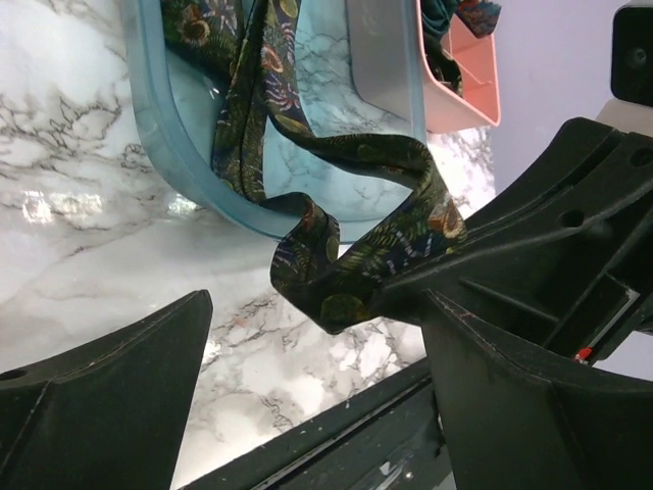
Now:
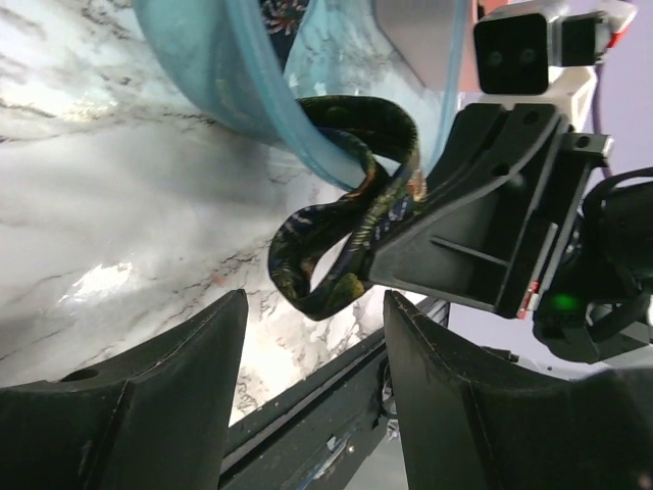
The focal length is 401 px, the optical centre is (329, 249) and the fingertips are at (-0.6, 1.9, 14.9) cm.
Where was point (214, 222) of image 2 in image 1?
[230, 278]
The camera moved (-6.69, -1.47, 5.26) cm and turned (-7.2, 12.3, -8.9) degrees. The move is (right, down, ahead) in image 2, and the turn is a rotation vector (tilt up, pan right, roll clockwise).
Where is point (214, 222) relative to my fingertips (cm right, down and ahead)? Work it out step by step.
Match in image 1: (230, 278)
Lens distortion: small
With the camera's turn undone = (230, 278) rotated by (7.2, -12.3, 8.9) degrees = (132, 204)
Parallax in x = 132 - 214 = -82 px
Pixels from centre = 132 - 329 = -197 px
Depth = (focal length * move right - pixels from centre * move ahead) / parallax = (401 * (-6.69) - (-197) * 5.26) / (-82) = (-2682.69 - (-1036.22)) / (-82) = -1646.47 / (-82) = 20.1 cm
Right of the camera = (x - centre x) * depth / focal length = (214 - 329) * 20.1 / 401 = -5.8 cm
Down from the camera = (y - centre y) * depth / focal length = (222 - 249) * 20.1 / 401 = -1.4 cm
Offset = (right, down, depth) - fingertips = (-5.8, -1.4, 20.1) - (-0.6, 1.9, 14.9) = (-5.2, -3.3, 5.2) cm
Between the fingers? no
